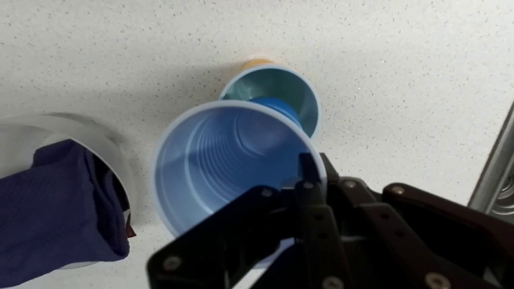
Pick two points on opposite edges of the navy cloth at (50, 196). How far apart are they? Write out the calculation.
True span ≈ 14.8 cm
Opposite edges: (38, 149), (67, 264)
Span in the image = √((67 − 38)² + (264 − 149)²) = 119 px
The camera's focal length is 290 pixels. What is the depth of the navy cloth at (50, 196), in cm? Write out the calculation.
Depth = focal length × true span / span in the image = 290 × 14.8 / 119 = 36.1 cm
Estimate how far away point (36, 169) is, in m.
0.364
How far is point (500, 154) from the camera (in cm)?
42.3
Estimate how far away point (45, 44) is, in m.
0.342
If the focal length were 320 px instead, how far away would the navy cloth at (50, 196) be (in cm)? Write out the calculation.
Depth = focal length × true span / span in the image = 320 × 14.8 / 119 = 39.8 cm
